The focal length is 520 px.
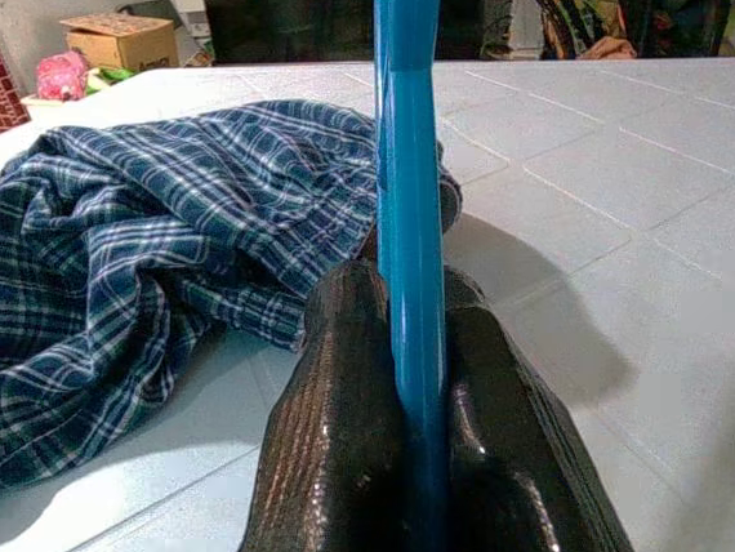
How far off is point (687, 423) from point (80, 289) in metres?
0.27

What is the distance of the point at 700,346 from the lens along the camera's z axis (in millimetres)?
231

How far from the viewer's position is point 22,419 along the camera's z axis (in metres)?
0.19

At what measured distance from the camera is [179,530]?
17.1 cm

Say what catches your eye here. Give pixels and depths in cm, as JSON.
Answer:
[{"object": "blue bar", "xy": [405, 219], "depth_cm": 6.9}]

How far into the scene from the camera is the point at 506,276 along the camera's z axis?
278 millimetres

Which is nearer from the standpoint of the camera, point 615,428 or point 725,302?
point 615,428

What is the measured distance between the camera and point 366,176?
0.23m

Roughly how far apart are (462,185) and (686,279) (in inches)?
5.98

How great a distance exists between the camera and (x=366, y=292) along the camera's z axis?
0.07 m

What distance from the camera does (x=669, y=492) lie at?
17.6 centimetres

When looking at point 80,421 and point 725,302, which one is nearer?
point 80,421

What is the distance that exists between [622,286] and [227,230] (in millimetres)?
194

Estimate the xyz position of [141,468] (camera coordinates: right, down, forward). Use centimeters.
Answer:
(-8.3, 7.0, 19.0)

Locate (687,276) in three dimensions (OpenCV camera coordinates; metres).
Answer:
(0.162, 0.000, 0.271)

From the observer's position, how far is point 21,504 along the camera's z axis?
17.9 centimetres

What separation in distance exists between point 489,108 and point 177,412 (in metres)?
0.40

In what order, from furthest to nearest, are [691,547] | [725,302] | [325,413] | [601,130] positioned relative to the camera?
[601,130] > [725,302] > [691,547] > [325,413]
